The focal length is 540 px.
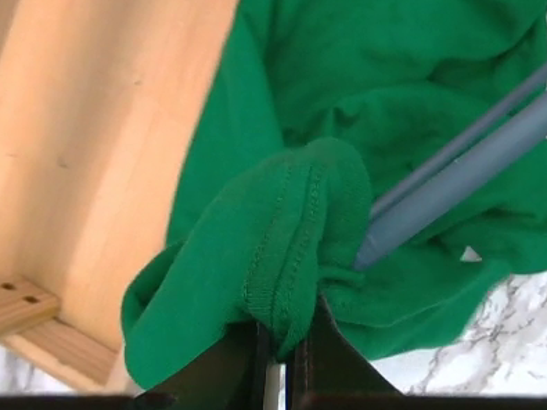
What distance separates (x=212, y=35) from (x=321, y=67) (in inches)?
3.91

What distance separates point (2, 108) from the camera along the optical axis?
0.456 meters

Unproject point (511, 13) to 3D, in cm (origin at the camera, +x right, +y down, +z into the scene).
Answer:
(14.1, -11.3, 31.4)

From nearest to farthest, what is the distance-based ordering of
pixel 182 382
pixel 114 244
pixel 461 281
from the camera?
pixel 182 382, pixel 461 281, pixel 114 244

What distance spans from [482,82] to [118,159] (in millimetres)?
273

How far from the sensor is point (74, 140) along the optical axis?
1.449 ft

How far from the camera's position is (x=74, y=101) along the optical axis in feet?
1.441

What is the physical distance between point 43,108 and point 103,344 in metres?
0.195

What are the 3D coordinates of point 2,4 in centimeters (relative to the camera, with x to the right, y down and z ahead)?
(-20.5, -15.1, 43.4)

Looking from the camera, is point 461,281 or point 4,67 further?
point 4,67

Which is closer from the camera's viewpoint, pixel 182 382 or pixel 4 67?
pixel 182 382

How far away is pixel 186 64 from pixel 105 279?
0.181 meters

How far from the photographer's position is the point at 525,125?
15.2cm

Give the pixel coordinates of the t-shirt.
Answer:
(283, 238)

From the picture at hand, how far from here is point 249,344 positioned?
0.099m

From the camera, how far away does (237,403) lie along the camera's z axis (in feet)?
0.239

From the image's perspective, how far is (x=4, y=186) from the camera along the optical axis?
462 millimetres

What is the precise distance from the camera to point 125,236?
1.433ft
